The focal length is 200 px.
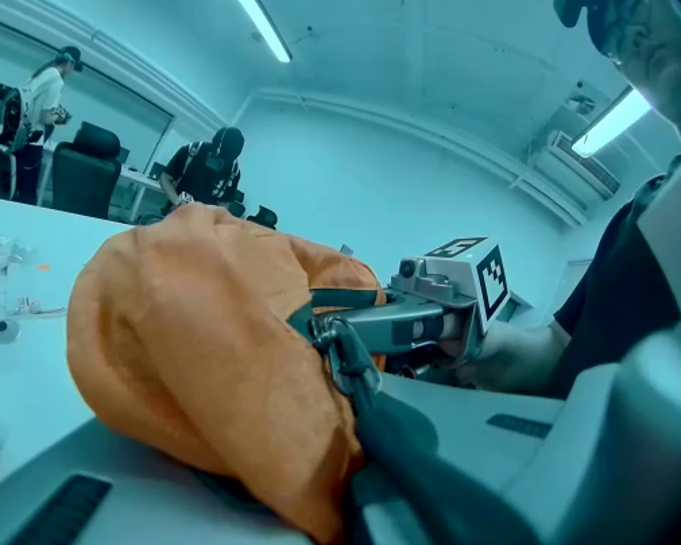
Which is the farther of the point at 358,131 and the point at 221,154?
the point at 358,131

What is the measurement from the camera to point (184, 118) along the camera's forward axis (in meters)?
1.957

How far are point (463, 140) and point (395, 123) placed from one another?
2.634 ft

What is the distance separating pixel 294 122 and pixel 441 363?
3.152m

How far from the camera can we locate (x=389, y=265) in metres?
2.177

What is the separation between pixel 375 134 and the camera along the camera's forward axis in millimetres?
2237

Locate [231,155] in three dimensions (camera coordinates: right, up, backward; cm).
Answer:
(-61.4, 68.1, -96.1)

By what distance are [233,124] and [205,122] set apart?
1.461 ft

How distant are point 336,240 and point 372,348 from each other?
84.66 inches

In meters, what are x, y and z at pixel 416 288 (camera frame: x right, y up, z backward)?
(0.073, -0.015, -0.196)

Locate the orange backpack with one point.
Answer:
[197, 348]

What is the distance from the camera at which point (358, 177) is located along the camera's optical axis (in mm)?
2245

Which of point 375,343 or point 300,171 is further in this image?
point 300,171

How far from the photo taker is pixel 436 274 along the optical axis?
0.630 feet

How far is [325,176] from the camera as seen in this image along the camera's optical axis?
7.505 ft

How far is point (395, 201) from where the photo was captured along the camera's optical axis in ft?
7.187

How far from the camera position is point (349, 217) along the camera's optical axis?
2.241 meters
